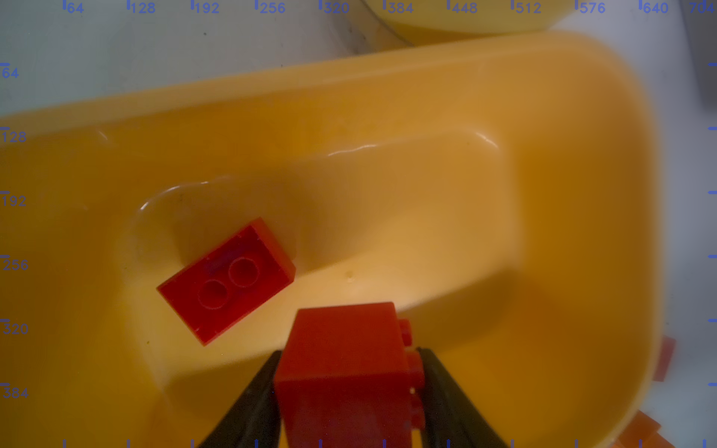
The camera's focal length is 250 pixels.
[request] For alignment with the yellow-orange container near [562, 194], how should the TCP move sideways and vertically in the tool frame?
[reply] right: 10.9 centimeters / up: 4.1 centimeters
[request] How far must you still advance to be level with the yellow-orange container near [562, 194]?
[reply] 5.9 centimeters
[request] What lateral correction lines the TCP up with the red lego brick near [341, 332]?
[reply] left: 0.3 centimeters
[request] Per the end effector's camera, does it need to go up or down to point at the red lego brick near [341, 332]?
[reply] up
